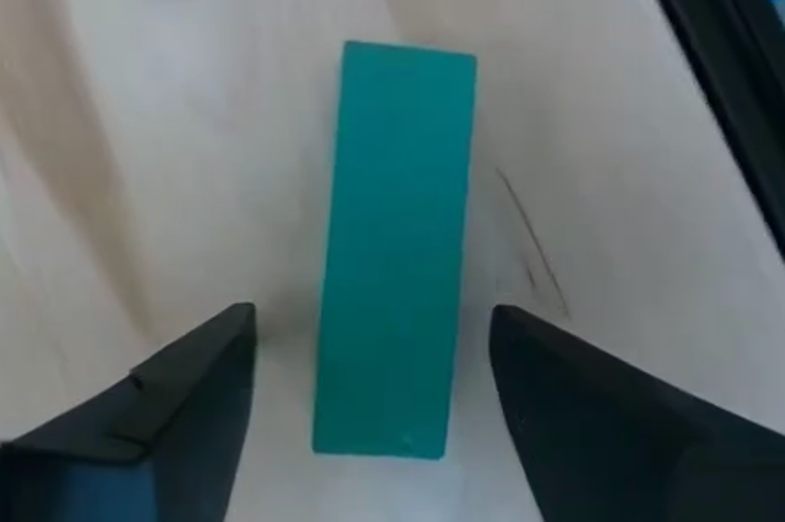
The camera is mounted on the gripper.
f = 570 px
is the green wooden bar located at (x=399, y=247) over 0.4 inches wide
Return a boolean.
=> true
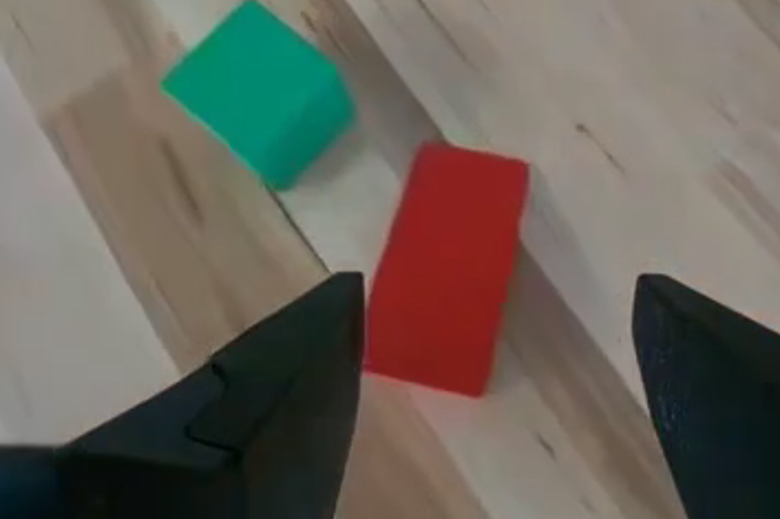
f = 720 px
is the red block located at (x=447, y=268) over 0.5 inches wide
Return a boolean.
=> true
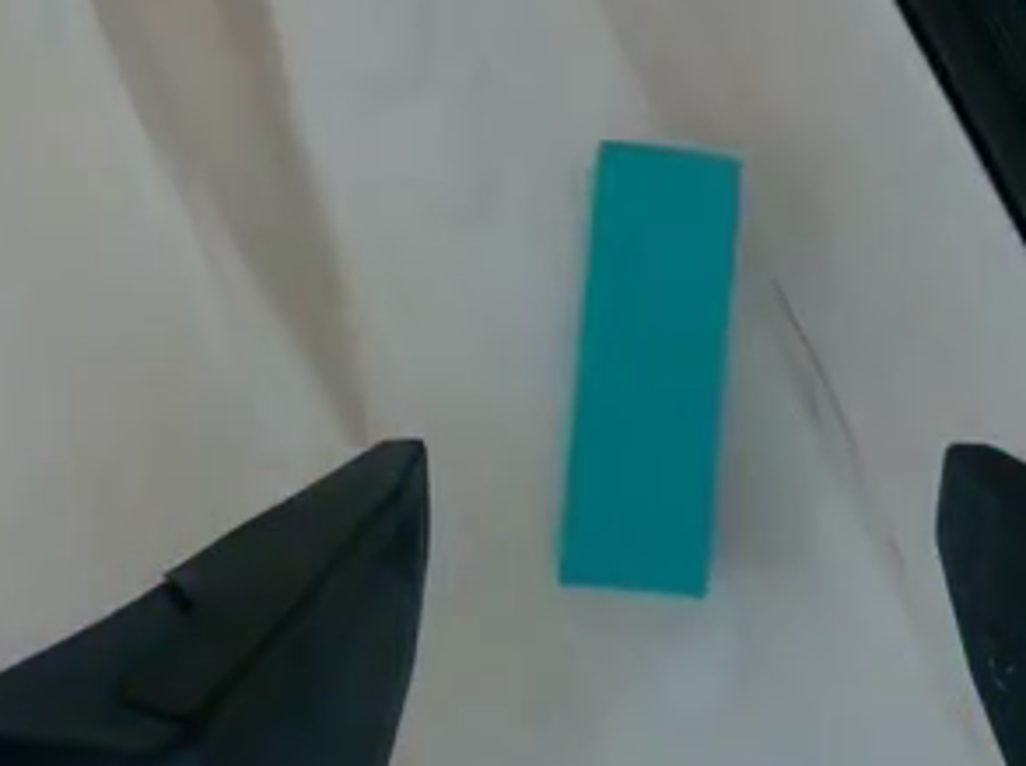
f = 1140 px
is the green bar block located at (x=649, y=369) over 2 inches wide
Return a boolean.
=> false
